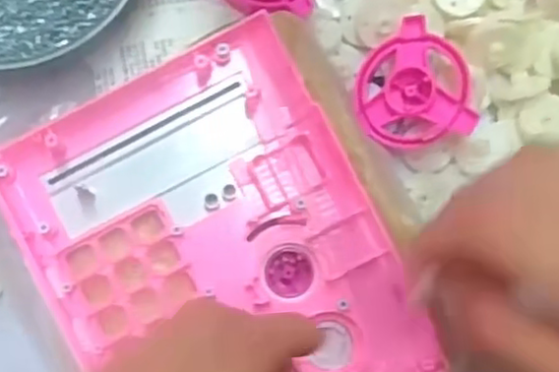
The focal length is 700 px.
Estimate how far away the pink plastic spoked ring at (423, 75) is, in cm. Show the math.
Opposite edges: (416, 15), (416, 150)
True size ≈ 5.8 cm
Size in pixels = 150 − 15 = 135 px
Distance from the camera = focal length × true size ÷ size in pixels = 700 × 5.8 ÷ 135 = 30.1 cm
